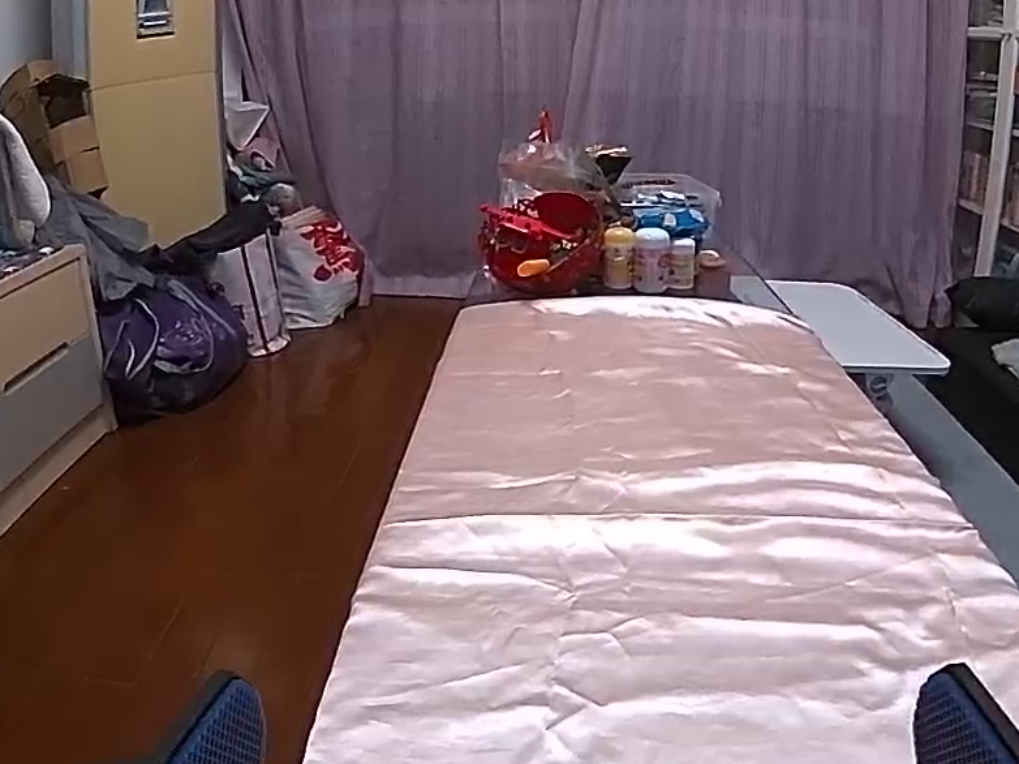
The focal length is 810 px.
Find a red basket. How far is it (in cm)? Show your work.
Pixel: (567, 219)
Endpoints: (478, 244), (601, 244)
Apparent size = 601 - 478 = 123 px
True size: about 20.7 cm
Depth = focal length * true size / apparent size = 810 * 20.7 / 123 = 136.3 cm
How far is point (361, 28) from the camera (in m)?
2.288
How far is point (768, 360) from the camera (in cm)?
105.7
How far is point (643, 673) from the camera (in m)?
0.523
